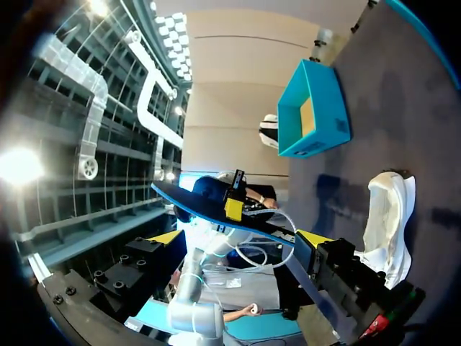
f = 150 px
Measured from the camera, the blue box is 37.7 cm away.
